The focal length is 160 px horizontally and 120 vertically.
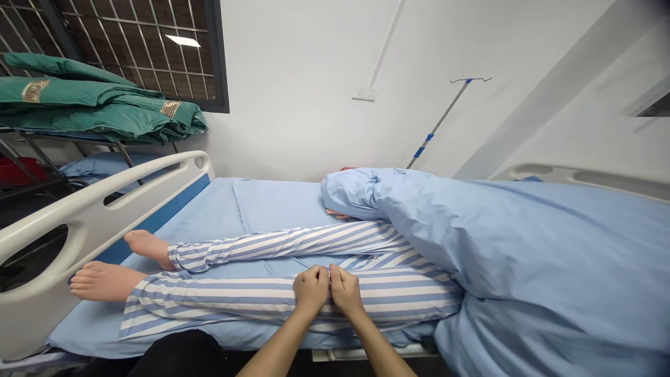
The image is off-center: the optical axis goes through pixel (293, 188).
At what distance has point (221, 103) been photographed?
1164 mm

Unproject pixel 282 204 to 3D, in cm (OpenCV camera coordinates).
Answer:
(-5.6, 10.6, 80.6)

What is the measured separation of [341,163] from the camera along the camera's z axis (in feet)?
4.423

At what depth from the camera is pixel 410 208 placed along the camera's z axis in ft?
1.484

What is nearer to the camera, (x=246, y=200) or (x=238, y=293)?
(x=238, y=293)

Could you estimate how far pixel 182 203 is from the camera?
74.1 cm

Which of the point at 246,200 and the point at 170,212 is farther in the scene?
the point at 246,200

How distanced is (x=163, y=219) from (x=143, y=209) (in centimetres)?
8.7

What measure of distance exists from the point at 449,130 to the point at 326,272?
1522 mm

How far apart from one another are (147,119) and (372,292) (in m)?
1.310

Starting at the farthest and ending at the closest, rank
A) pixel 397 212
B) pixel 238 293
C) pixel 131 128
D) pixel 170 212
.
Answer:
pixel 131 128 → pixel 170 212 → pixel 397 212 → pixel 238 293

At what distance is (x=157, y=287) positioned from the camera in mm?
359

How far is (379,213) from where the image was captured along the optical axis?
1.970 feet

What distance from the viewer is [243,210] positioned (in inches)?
29.30

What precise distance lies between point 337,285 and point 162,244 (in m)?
0.464

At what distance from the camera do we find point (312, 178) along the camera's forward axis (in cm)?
139.0

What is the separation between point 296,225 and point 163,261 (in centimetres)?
43.2

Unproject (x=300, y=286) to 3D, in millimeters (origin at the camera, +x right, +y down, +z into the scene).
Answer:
(16, 268, 333)

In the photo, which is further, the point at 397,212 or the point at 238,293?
the point at 397,212

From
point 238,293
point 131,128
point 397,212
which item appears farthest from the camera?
point 131,128

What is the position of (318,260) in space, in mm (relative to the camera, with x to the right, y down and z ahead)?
(83, 320, 544)

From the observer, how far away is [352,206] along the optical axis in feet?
2.191

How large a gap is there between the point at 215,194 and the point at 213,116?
866mm
